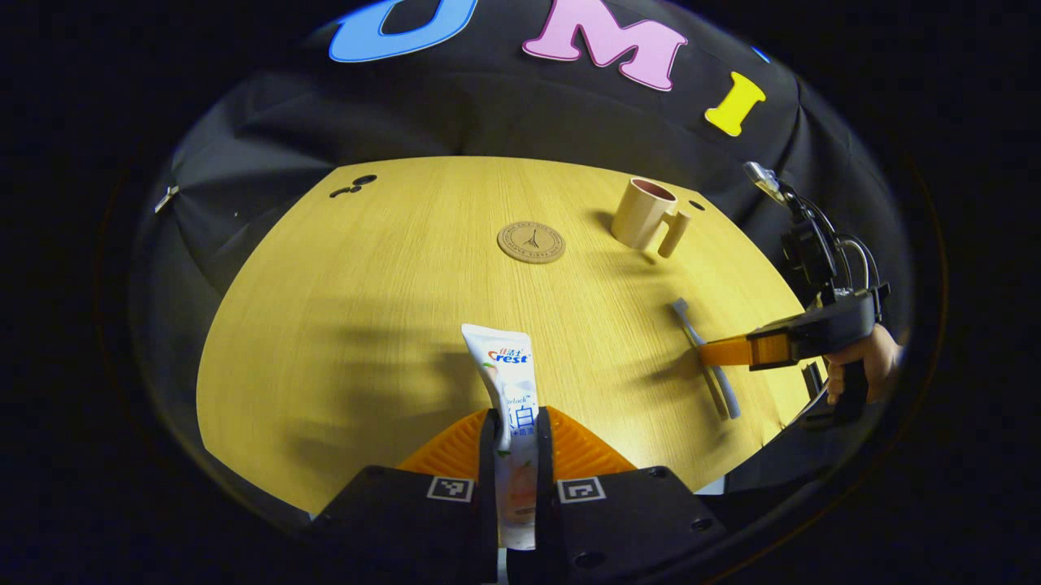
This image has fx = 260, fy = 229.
Could you tell me whether the round cork coaster would fit into a gap 18 centimetres wide? Return JSON. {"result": true}
Which is the more faraway one, the toothpaste tube or the beige cup? Return JSON. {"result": "beige cup"}
Next, the distance between the beige cup at column 645, row 212 and the round cork coaster at column 529, row 240. Use centimeters. Round it. Return JSON. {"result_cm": 17}
what depth is the round cork coaster at
Use centimeters. Round it. Return JSON. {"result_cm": 33}
